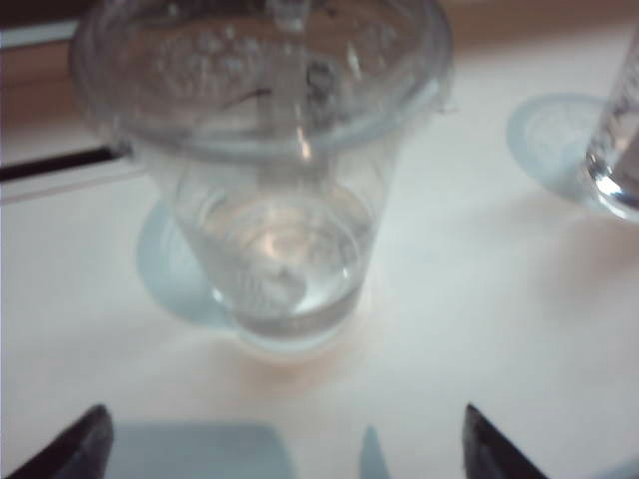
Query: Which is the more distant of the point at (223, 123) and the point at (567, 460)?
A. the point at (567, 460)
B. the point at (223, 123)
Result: B.
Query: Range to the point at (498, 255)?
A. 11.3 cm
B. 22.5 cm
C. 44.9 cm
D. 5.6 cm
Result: B.
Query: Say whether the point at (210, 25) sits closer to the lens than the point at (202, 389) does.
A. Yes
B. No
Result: B.
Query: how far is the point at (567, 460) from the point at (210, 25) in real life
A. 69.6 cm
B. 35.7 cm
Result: B.
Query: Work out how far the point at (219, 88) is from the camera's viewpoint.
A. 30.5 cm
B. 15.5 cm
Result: A.
